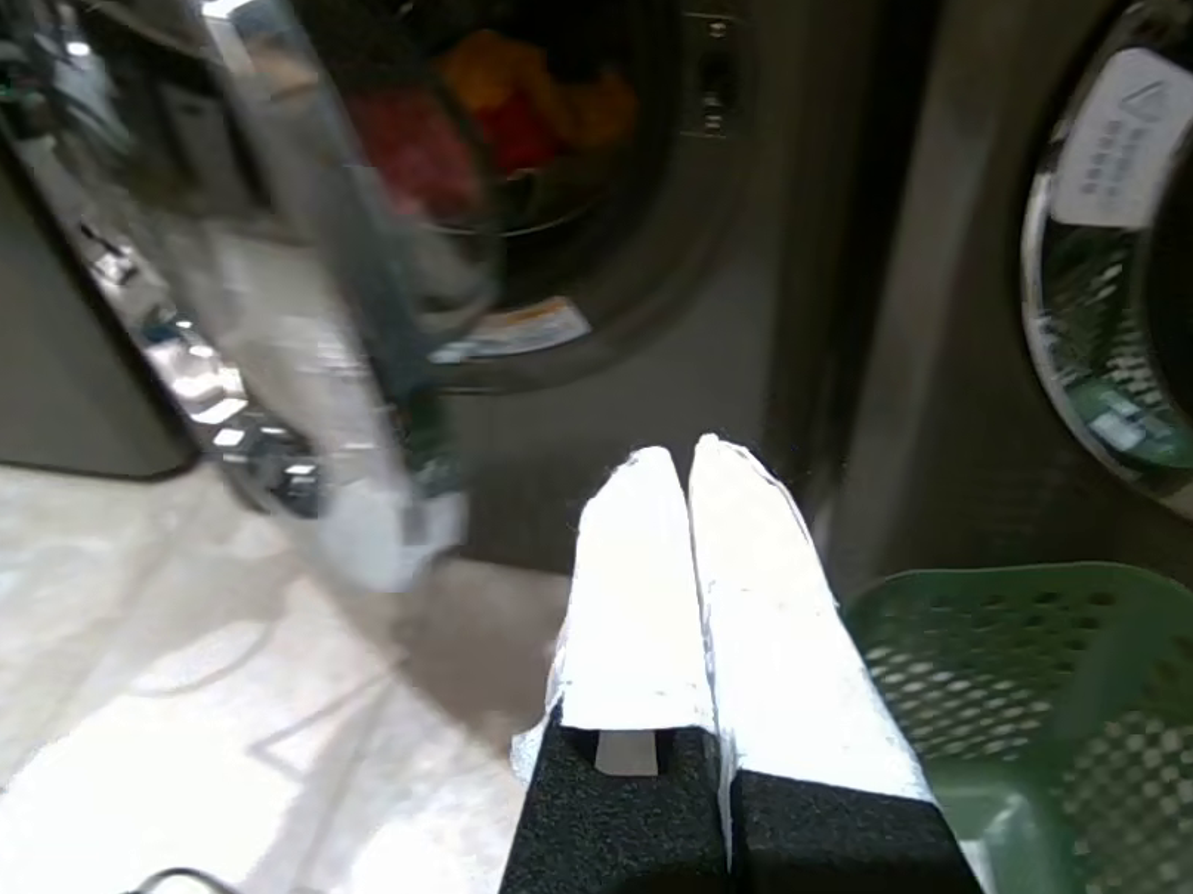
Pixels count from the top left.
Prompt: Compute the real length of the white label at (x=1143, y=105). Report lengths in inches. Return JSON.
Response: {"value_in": 3.6}

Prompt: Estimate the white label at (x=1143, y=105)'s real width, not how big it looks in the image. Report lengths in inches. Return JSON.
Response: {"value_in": 2.2}

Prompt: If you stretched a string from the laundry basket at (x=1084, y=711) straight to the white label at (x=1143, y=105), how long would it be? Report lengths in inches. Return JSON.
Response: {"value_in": 19.3}

